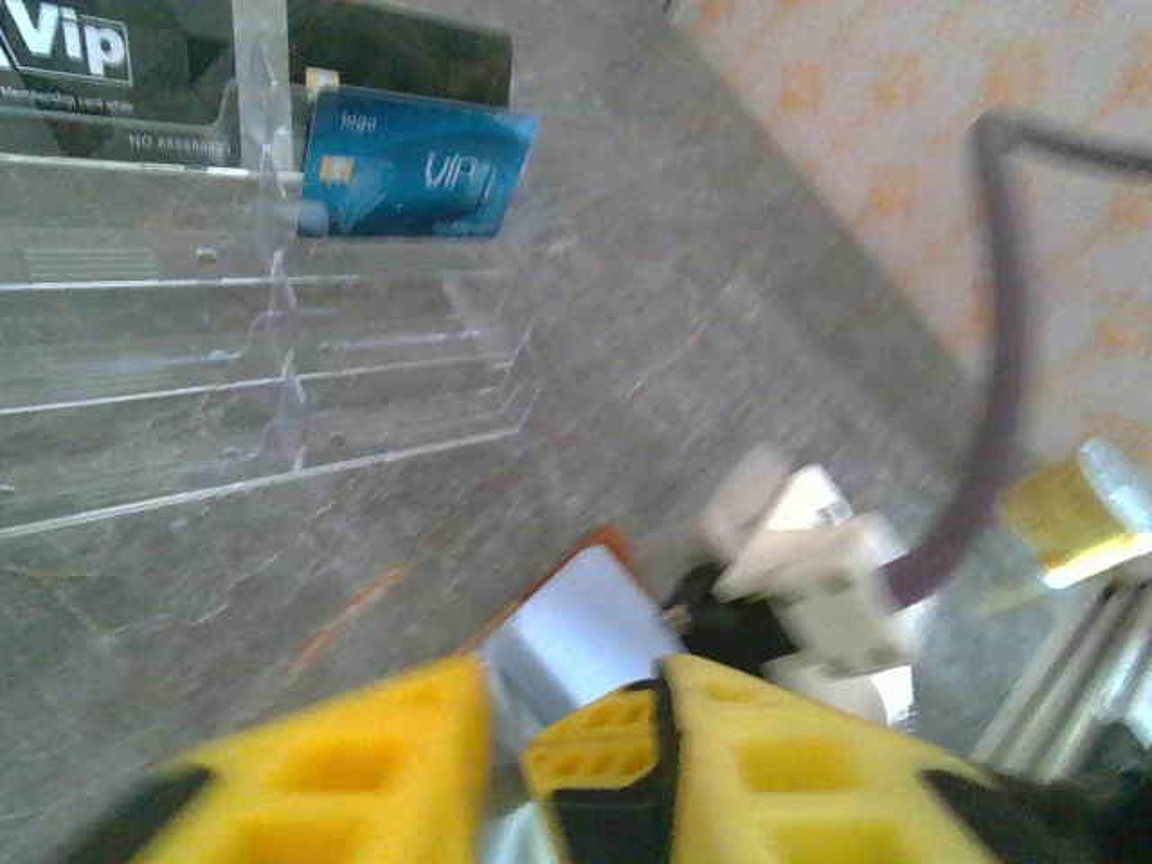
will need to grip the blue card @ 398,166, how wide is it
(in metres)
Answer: Probably around 0.051 metres.
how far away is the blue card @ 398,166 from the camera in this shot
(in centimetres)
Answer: Roughly 24.7 centimetres from the viewpoint.
